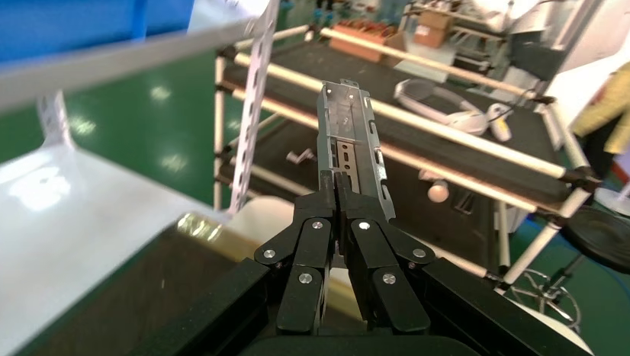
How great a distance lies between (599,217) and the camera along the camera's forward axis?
140.1 cm

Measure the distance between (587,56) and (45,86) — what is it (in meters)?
1.78

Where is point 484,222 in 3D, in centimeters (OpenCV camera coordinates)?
(72.7, 19.0, 141.3)

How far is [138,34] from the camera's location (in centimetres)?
25.5

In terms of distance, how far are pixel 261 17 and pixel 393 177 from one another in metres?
1.08

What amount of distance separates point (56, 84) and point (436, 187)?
1321mm

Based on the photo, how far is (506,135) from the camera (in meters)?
1.01

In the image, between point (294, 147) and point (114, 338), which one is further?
point (294, 147)

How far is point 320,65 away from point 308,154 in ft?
1.16

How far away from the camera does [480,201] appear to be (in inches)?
59.77

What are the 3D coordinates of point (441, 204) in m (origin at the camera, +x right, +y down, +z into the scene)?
(0.515, 0.109, 1.351)

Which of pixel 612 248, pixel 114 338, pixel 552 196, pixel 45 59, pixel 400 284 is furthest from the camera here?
pixel 612 248

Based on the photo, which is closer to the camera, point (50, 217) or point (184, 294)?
point (184, 294)

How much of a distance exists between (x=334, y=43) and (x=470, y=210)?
95.3cm

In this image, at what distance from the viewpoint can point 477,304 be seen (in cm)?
8.4

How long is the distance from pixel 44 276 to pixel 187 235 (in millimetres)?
235

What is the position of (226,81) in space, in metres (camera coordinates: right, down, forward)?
(-0.308, -0.333, 1.152)

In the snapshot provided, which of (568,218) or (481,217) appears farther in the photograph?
(481,217)

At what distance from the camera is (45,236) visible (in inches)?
21.35

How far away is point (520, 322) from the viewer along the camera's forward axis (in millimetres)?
77

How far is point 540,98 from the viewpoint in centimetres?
129.1

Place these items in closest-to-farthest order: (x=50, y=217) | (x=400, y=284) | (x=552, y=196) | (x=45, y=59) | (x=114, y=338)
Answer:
(x=400, y=284) < (x=45, y=59) < (x=114, y=338) < (x=50, y=217) < (x=552, y=196)

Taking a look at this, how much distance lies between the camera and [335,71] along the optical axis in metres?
1.25
